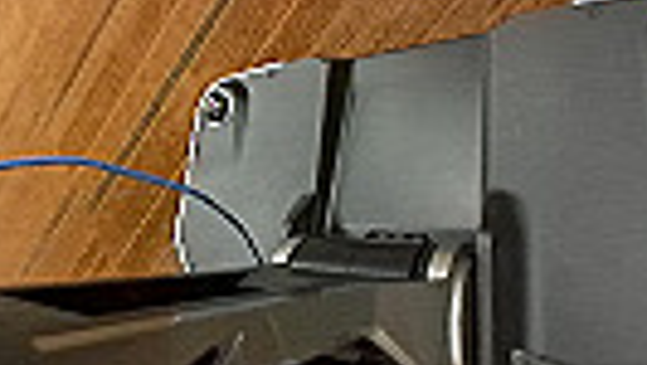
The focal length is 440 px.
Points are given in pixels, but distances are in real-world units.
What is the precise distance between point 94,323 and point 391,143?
425 mm

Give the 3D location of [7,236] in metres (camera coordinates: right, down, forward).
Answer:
(-0.988, 0.168, 1.347)

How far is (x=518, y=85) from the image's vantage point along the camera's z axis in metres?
0.429

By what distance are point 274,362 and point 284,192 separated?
0.358 meters

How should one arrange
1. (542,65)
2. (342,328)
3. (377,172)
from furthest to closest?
(377,172)
(542,65)
(342,328)

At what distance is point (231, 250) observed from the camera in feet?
1.873

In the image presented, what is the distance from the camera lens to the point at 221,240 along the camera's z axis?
1.915 ft

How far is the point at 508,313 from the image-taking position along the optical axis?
37.3cm

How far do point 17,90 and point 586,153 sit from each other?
149.0 centimetres

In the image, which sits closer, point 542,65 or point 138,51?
point 542,65

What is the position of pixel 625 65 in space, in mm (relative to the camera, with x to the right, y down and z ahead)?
(264, -103, 390)

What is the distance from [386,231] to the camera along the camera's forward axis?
500 mm

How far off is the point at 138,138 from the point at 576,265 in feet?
3.284

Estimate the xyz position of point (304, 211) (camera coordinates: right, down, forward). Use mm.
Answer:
(-23, 34, 522)

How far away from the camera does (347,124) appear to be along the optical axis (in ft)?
1.859

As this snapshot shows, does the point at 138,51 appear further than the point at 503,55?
Yes

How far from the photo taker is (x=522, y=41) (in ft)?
1.431

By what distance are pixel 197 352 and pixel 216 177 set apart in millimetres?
468

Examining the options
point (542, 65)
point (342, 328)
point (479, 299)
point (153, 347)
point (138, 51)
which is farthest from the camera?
point (138, 51)

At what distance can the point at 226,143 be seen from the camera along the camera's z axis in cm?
61.7

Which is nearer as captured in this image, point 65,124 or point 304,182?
point 304,182

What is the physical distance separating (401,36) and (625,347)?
607 mm

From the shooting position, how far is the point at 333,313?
236 millimetres
